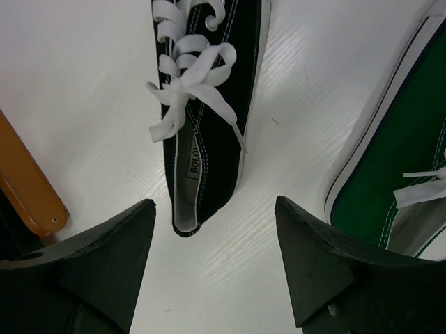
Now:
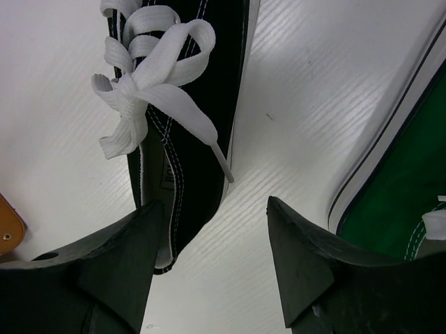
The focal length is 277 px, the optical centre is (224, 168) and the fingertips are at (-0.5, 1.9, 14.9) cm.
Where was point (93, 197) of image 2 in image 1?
[127, 189]
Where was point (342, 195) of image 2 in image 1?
[335, 184]
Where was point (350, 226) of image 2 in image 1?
[342, 207]
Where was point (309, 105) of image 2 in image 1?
[307, 112]
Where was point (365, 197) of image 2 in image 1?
[352, 182]
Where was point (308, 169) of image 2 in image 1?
[307, 164]
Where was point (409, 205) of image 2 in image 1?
[385, 187]
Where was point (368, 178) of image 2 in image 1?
[355, 167]
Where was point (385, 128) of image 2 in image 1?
[368, 128]
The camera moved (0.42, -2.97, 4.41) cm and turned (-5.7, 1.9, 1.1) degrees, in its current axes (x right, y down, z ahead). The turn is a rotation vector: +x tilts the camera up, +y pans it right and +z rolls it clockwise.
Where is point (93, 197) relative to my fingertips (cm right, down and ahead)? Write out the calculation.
In image 1: (127, 189)
Lens distortion: small
Corrected for the turn = (127, 189) rotated by (5.7, -1.9, -1.1) degrees = (117, 163)
Disparity in y = 163 - 197 = -34 px
Pixels from centre = 163 - 168 = -5 px
Depth = (focal length * move down - pixels from centre * move ahead) / disparity = (277 * (-2.97) - (-5) * 4.41) / (-34) = (-822.69 - (-22.05)) / (-34) = -800.64 / (-34) = 23.5 cm
Right of the camera = (x - centre x) * depth / focal length = (93 - 224) * 23.5 / 277 = -11.1 cm
Down from the camera = (y - centre y) * depth / focal length = (197 - 168) * 23.5 / 277 = 2.5 cm
From the fingertips = (right, down, depth) - fingertips = (-11.1, 2.5, 23.5) - (-0.5, 1.9, 14.9) = (-10.6, 0.6, 8.6) cm
Is that point where the fingertips would close? no
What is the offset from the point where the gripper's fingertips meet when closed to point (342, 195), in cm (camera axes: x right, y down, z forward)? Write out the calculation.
In image 1: (335, 184)
Lens distortion: small
Corrected for the turn = (335, 184) rotated by (5.7, -1.9, -1.1) degrees = (324, 154)
Disparity in y = 154 - 195 = -41 px
Pixels from centre = 154 - 168 = -14 px
Depth = (focal length * move down - pixels from centre * move ahead) / disparity = (277 * (-2.97) - (-14) * 4.41) / (-41) = (-822.69 - (-61.74)) / (-41) = -760.95 / (-41) = 18.6 cm
Right of the camera = (x - centre x) * depth / focal length = (342 - 224) * 18.6 / 277 = 7.9 cm
Down from the camera = (y - centre y) * depth / focal length = (195 - 168) * 18.6 / 277 = 1.8 cm
From the fingertips = (right, down, depth) - fingertips = (7.9, 1.8, 18.6) - (-0.5, 1.9, 14.9) = (8.4, -0.1, 3.7) cm
Is that point where the fingertips would close? no
